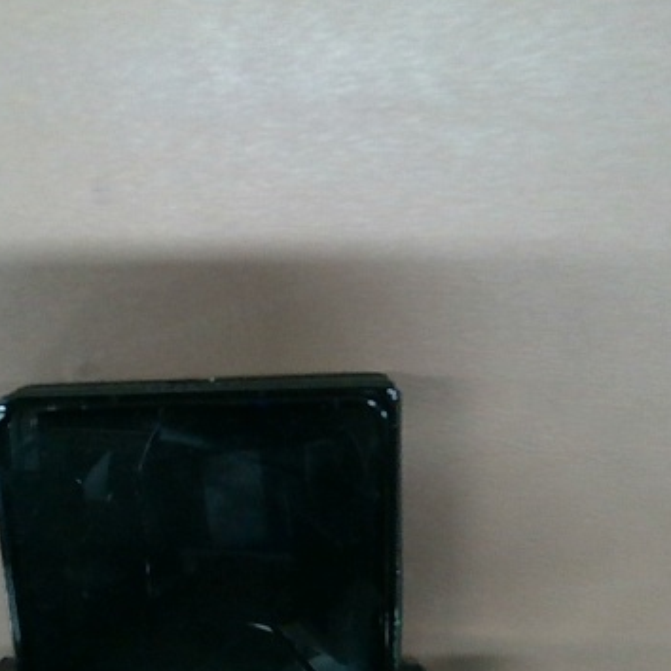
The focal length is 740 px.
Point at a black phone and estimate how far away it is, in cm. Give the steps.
Location: (199, 531)
Edge pixels: (12, 616), (398, 616)
Size in the image = 398 - 12 = 386 px
Actual size ≈ 6.9 cm
Distance = focal length × actual size / size in the image = 740 × 6.9 / 386 = 13.2 cm
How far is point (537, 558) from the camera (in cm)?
14.1
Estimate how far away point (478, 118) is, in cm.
12.0
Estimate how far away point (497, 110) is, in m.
0.12
